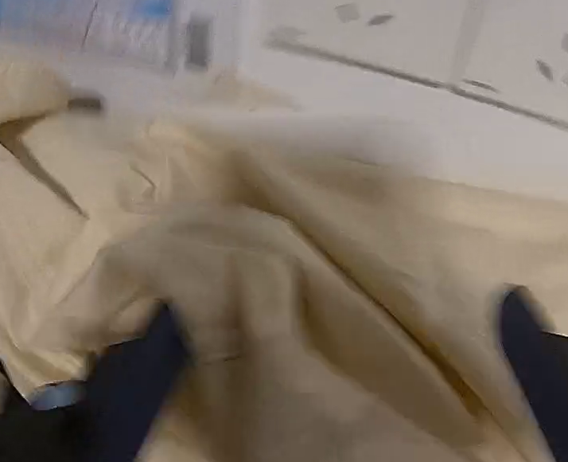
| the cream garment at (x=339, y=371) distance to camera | 175 millimetres. |
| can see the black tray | False. |
